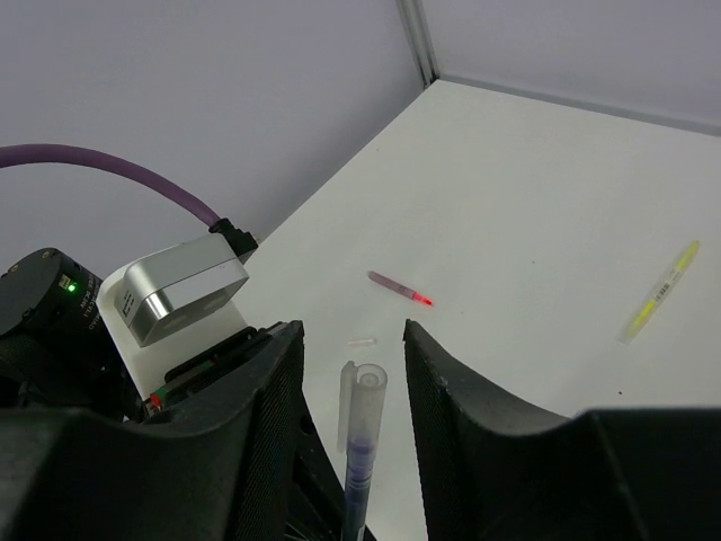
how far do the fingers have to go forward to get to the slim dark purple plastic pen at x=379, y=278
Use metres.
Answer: 0.296
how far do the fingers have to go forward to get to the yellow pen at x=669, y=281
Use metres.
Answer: 0.202
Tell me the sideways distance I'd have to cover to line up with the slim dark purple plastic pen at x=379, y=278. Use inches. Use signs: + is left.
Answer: -1.2
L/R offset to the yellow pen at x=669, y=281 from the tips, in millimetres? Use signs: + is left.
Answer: -325
